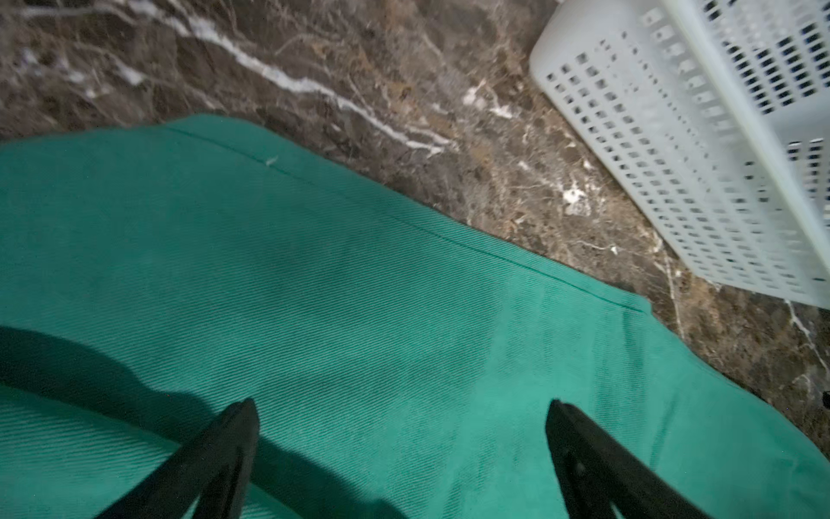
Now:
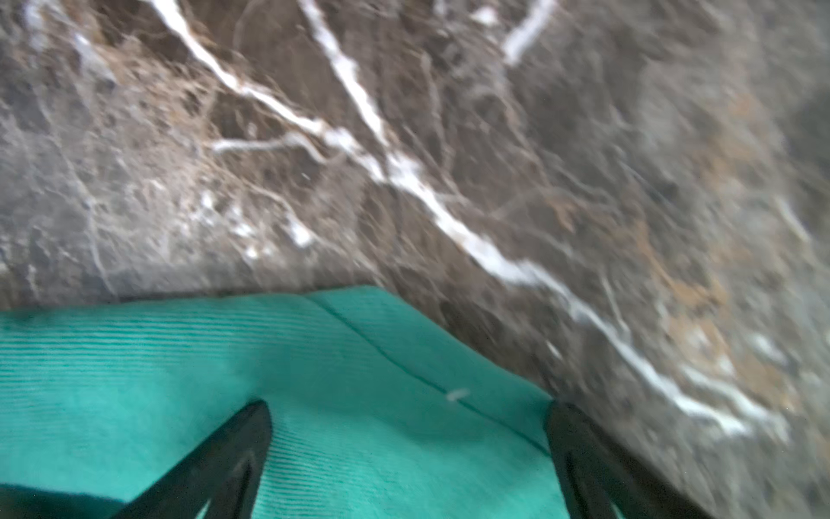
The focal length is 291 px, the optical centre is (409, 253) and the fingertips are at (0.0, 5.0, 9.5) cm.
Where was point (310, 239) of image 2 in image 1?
[142, 79]
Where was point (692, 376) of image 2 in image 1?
[411, 129]
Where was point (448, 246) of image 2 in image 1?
[251, 74]
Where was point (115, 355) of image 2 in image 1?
out of view
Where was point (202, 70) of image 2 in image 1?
out of view
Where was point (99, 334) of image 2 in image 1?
out of view
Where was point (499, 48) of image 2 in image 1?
out of view
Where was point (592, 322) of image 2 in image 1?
[352, 109]
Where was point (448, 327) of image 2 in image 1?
[266, 124]
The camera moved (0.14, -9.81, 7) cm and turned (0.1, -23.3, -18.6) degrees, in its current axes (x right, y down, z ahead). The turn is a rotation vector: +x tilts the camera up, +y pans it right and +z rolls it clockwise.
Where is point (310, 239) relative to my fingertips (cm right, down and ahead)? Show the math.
Same point in image 1: (142, 79)
Lens distortion: small, but non-square pixels can throw off triangulation
Depth ≈ 9.9 cm
Right of the camera = (x − centre x) × depth ÷ focal length = (310 − 409) × 9.9 ÷ 291 = -3.4 cm
Down from the camera = (y − centre y) × depth ÷ focal length = (239 − 253) × 9.9 ÷ 291 = -0.5 cm
From the fingertips = (right, down, depth) − fingertips = (-3.4, -0.5, 9.9) − (0.0, 5.0, 9.5) = (-3.4, -5.5, 0.4) cm
Would closing now pinch that exact spot? no
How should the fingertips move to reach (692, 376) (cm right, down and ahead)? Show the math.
Same point in image 1: (411, 129)
Lens distortion: small, but non-square pixels can throw off triangulation
Depth ≈ 9.9 cm
Right of the camera ≈ 9.7 cm
Down from the camera ≈ 4.0 cm
From the fingertips = (right, down, depth) − fingertips = (9.7, 4.0, 9.9) − (0.0, 5.0, 9.5) = (9.7, -1.0, 0.4) cm
Would closing now pinch that exact spot? no
